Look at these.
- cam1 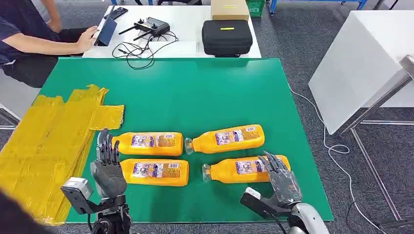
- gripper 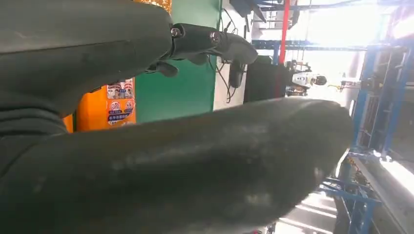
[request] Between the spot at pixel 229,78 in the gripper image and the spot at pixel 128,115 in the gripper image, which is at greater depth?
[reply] spot at pixel 229,78 in the gripper image
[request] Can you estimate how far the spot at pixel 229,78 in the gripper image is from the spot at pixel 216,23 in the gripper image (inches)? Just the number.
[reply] 12.2
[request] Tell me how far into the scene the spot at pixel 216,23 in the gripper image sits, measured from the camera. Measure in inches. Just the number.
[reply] 29.7
